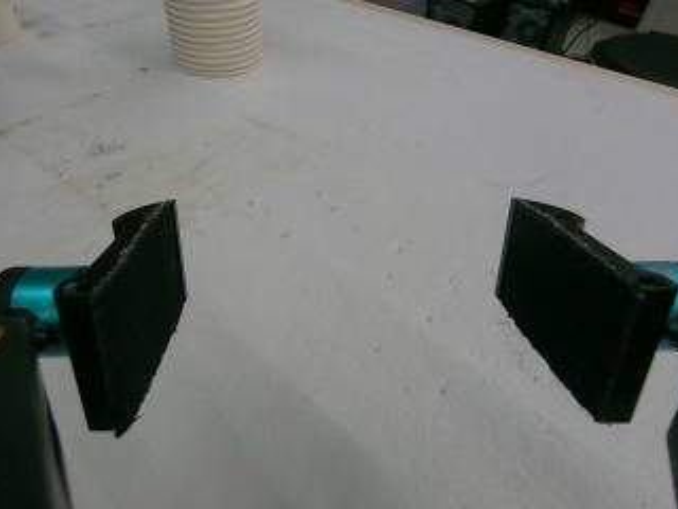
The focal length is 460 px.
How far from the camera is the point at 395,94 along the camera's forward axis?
0.343 m

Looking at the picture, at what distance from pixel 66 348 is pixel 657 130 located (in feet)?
1.228

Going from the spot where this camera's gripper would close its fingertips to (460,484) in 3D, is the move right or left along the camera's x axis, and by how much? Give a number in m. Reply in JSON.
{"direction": "right", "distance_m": 0.039}

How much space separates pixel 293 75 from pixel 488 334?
0.838ft

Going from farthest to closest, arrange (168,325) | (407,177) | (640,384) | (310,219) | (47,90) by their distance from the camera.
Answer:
(47,90) > (407,177) > (310,219) > (168,325) > (640,384)

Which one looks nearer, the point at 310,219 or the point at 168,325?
the point at 168,325

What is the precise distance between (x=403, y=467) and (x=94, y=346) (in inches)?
4.56

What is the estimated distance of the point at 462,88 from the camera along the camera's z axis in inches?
14.01

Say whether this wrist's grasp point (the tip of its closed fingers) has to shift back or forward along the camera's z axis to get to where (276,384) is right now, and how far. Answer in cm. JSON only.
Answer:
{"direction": "forward", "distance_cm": 5.7}

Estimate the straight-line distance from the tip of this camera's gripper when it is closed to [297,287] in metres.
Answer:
0.094

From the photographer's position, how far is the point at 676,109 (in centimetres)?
34.8

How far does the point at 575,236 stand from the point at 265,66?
1.081 ft

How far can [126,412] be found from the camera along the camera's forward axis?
7.8 cm

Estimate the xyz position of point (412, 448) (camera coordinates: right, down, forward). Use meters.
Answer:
(0.024, 0.066, 0.158)

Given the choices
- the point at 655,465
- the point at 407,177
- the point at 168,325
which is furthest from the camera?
the point at 407,177

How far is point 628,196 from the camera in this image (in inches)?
10.62

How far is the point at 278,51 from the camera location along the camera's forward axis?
388 mm

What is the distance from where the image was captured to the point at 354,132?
301 millimetres

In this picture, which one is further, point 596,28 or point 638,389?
point 596,28

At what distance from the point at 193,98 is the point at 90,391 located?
29.1cm

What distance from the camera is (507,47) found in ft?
1.368

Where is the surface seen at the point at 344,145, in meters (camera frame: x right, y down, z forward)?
(0.003, -0.068, 0.289)

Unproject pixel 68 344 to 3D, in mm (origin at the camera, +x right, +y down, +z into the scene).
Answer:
(-44, 15, 71)

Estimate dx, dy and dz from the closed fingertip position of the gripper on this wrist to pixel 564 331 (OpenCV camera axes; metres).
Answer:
(0.043, 0.009, -0.020)

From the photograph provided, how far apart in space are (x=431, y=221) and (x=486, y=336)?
2.82 inches

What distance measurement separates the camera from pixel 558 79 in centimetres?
37.4

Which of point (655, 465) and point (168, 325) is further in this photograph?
point (655, 465)
